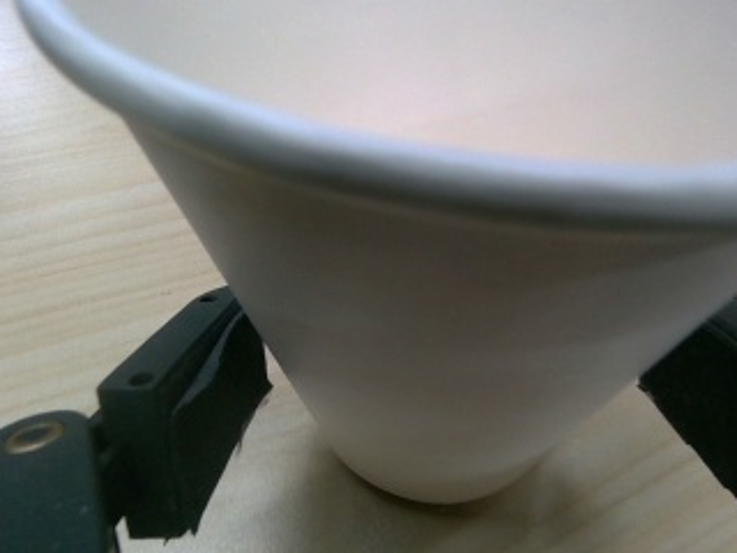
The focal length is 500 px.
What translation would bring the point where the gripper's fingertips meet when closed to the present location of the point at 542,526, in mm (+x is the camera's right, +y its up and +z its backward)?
(23, -51, -2)

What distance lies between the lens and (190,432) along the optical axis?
0.070 metres

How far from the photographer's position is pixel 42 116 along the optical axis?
8.64 inches

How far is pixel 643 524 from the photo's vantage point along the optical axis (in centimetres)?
11.3

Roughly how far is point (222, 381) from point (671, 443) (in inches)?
4.56

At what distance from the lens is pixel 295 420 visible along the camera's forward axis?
13.2cm

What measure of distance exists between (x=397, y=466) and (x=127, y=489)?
4.4 cm

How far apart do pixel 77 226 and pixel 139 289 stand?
3.9cm

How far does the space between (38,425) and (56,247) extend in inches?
5.00

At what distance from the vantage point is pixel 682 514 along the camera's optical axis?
0.114 meters

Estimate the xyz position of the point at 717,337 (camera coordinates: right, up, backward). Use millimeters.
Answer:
(53, -9, -72)

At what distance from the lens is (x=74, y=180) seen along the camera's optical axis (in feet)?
0.635

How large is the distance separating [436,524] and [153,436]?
0.249 feet

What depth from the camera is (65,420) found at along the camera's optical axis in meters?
0.065

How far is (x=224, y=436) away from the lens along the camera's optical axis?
0.260 feet

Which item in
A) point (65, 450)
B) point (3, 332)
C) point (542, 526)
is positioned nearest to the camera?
point (65, 450)

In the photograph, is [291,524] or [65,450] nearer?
[65,450]

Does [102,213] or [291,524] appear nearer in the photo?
[291,524]

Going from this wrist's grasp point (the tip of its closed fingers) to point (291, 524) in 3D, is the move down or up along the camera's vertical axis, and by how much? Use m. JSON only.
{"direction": "down", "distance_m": 0.050}

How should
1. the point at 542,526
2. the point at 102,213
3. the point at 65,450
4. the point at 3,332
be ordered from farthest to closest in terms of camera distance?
the point at 102,213 > the point at 3,332 > the point at 542,526 > the point at 65,450

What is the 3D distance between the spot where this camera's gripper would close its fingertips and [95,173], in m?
0.154

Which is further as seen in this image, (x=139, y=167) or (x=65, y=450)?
(x=139, y=167)

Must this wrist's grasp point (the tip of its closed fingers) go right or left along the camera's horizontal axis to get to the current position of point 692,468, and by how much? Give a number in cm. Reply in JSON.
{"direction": "right", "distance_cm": 6.4}

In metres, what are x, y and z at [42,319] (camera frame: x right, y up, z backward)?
(-0.096, -0.013, -0.154)

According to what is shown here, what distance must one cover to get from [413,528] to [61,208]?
160mm

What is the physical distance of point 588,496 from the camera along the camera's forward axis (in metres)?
0.118

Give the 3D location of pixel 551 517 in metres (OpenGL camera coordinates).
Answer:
(0.044, -0.057, -0.115)
